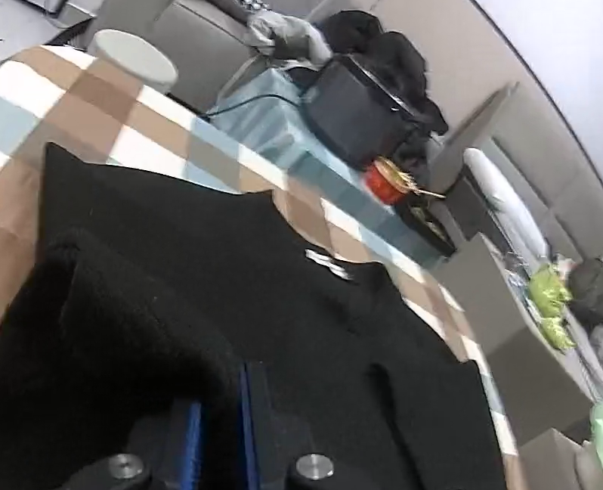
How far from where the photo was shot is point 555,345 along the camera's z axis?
1.059 m

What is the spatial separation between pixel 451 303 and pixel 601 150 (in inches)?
127.09

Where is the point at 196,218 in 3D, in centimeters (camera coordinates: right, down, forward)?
(-9.3, -2.4, 41.1)

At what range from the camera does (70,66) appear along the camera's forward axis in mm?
449

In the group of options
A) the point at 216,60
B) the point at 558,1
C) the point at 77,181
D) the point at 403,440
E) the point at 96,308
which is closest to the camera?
the point at 96,308

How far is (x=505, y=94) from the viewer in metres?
2.701

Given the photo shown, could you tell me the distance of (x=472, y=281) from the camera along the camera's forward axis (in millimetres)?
1264

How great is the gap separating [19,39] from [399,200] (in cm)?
150.5

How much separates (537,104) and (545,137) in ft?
0.807

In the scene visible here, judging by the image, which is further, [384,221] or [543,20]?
[543,20]

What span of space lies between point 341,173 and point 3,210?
111.3 cm

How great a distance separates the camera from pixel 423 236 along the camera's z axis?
1.445m

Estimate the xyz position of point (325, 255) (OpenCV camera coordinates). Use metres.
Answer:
(0.028, 0.013, 0.547)

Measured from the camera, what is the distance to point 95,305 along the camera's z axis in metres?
0.107

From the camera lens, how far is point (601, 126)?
9.735ft

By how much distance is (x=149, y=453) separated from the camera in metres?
0.082

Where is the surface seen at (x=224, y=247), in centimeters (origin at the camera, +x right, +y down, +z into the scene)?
(-6.8, 0.2, 41.2)

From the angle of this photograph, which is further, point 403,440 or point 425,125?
point 425,125

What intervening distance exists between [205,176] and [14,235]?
0.832ft

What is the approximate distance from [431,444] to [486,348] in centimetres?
72.9

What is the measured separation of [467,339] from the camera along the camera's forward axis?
734 millimetres

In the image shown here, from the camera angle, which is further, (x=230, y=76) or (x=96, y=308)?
(x=230, y=76)

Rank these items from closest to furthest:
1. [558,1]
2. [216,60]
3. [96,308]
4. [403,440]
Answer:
[96,308], [403,440], [216,60], [558,1]
